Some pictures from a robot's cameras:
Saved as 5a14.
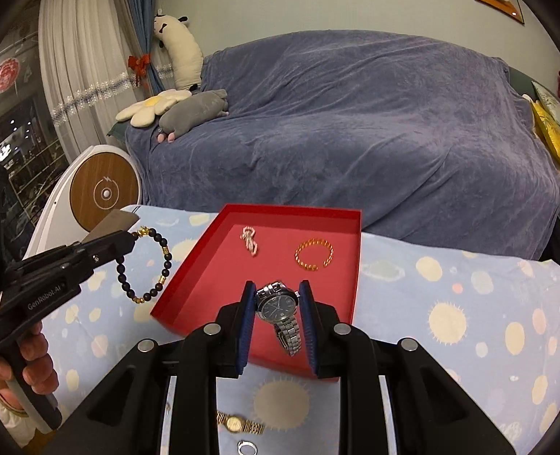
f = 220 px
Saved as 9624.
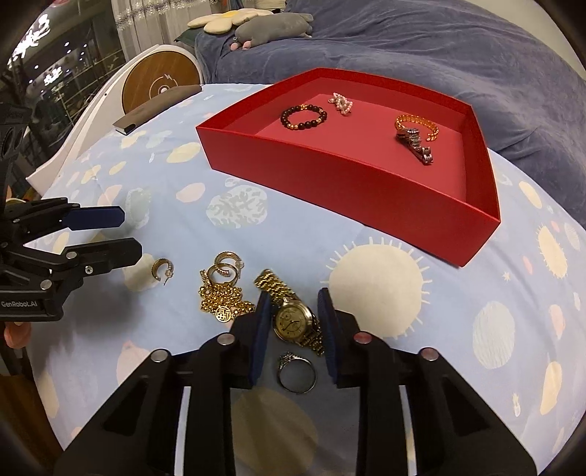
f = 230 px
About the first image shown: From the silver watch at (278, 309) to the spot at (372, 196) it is 67.9 centimetres.
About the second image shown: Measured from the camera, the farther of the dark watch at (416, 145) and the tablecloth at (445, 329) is the dark watch.
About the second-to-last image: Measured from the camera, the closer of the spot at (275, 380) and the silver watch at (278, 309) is the silver watch at (278, 309).
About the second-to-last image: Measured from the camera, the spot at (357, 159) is 67.6 centimetres away.
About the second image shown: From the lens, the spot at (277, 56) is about 70.6 centimetres away.
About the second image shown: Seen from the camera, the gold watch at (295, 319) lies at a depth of 11.2 centimetres.
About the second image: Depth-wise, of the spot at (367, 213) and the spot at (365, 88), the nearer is the spot at (367, 213).
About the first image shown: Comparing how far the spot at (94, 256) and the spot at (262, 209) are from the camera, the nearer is the spot at (94, 256).
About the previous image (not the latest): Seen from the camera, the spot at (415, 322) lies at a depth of 22.7 centimetres.
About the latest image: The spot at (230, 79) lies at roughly 87.3 centimetres from the camera.
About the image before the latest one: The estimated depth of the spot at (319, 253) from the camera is 34.0 centimetres.
